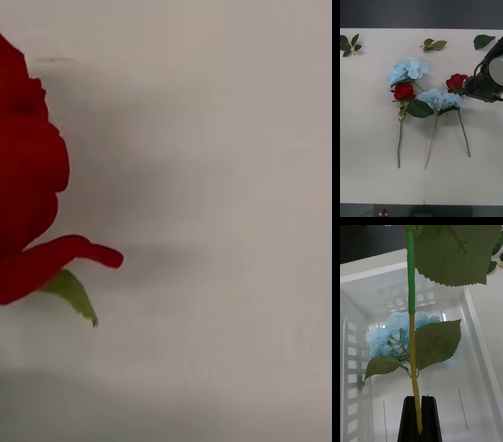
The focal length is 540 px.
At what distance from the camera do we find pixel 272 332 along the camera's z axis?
0.153 meters

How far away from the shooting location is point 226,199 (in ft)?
0.469

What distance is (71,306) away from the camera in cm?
15.6

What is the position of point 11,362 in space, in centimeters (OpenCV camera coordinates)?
(-4.8, 4.5, 16.5)

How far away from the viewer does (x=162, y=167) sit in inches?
5.57

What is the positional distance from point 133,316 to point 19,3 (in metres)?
0.090

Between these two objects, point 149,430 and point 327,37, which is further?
point 149,430

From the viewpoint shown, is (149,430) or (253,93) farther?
(149,430)

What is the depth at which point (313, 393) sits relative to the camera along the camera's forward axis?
15.8cm

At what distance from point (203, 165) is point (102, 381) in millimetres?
74

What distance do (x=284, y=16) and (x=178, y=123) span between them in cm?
3.5

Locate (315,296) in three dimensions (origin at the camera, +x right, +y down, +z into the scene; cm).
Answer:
(4.0, 2.0, 14.9)

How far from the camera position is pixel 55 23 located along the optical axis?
13.2 centimetres

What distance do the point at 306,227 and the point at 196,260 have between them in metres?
0.030

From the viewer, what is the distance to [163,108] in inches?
5.39

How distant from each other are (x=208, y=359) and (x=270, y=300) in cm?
2.6

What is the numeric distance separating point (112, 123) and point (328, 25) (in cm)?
5.6

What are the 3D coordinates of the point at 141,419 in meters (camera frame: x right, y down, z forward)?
(-0.008, 0.062, 0.167)

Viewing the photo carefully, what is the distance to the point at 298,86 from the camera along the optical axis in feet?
0.436

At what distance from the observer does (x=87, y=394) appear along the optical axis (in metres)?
0.166
